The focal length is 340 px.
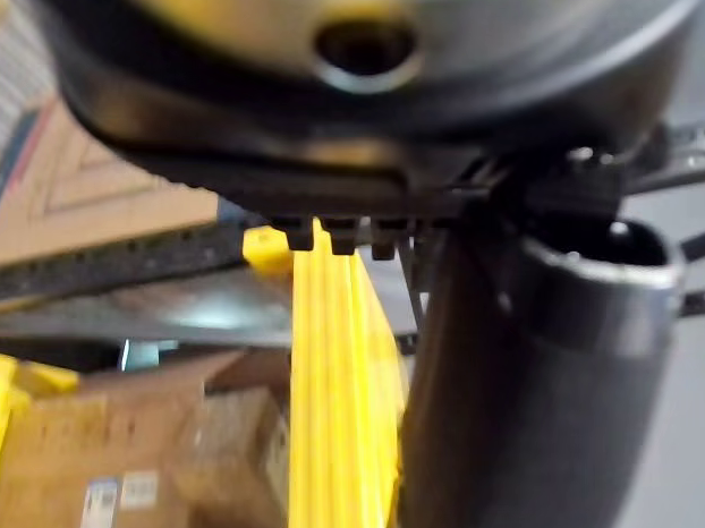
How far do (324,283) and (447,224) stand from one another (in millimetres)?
190

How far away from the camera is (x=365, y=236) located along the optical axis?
0.403 feet

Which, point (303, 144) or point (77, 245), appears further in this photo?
point (77, 245)

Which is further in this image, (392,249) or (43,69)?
(43,69)

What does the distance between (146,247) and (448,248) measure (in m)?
0.320

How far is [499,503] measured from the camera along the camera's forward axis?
54 mm

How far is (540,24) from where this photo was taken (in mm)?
40

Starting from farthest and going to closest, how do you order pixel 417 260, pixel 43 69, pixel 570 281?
pixel 43 69
pixel 417 260
pixel 570 281

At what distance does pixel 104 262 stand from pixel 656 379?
38.4 cm

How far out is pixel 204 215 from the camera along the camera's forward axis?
305mm

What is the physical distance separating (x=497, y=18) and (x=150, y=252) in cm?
33.3

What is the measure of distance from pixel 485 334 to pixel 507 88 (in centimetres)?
3.4

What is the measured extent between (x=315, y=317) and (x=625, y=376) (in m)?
0.214

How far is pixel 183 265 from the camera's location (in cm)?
29.6

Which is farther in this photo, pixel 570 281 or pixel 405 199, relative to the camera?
pixel 405 199

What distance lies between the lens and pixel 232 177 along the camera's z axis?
5.6cm

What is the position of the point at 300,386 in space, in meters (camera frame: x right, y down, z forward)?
(-0.035, 0.084, 0.228)

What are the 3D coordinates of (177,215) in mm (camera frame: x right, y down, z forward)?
(-158, -43, 317)

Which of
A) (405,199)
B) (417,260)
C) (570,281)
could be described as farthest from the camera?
(417,260)

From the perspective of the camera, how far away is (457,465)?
0.191 feet

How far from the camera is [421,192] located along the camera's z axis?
5.7 cm

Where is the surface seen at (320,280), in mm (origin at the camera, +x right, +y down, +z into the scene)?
(-24, 13, 257)

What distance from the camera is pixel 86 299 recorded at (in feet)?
1.054
